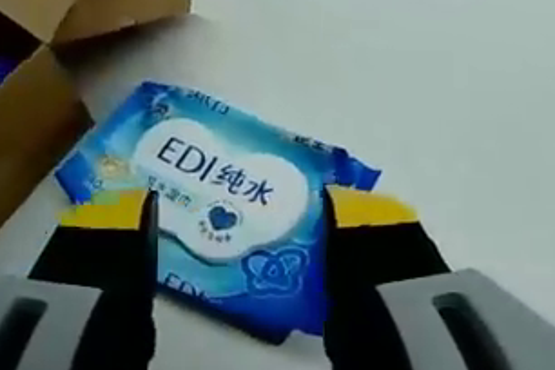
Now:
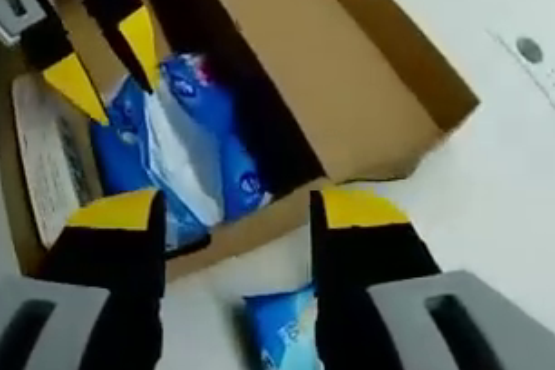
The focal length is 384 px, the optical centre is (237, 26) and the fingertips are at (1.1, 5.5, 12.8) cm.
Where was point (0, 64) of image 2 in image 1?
out of view
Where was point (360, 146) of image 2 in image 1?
[63, 19]
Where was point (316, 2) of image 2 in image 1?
out of view
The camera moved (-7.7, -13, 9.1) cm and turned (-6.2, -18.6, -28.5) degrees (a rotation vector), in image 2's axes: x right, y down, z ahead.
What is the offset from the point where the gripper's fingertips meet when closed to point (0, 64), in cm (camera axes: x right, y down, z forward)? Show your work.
Match in image 1: out of view, so can't triangulate
Depth by eye: about 21.5 cm
Right of the camera: about -15.4 cm
Down from the camera: about 2.5 cm
From the fingertips = (right, down, depth) - fingertips = (-15.4, 2.5, 21.5) - (1.1, 5.5, 12.8) = (-16.5, -3.0, 8.7) cm
Would closing now pinch that exact spot? no
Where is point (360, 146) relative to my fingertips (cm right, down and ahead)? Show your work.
Match in image 1: (63, 19)
Lens distortion: large, but it mostly cancels out here
Corrected for the turn = (63, 19) rotated by (6.2, 18.6, 28.5) degrees = (224, -67)
Parallax in y = -67 - 146 = -213 px
Pixels from centre = -67 - 26 = -93 px
Depth = (focal length * move down - pixels from centre * move ahead) / parallax = (384 * (-13) - (-93) * 9.1) / (-213) = (-4992 - (-846.3)) / (-213) = -4145.7 / (-213) = 19.5 cm
Right of the camera: about 6.7 cm
Down from the camera: about 6.5 cm
From the fingertips = (right, down, depth) - fingertips = (6.7, 6.5, 19.5) - (1.1, 5.5, 12.8) = (5.6, 1.0, 6.7) cm
Would closing now pinch that exact spot? no
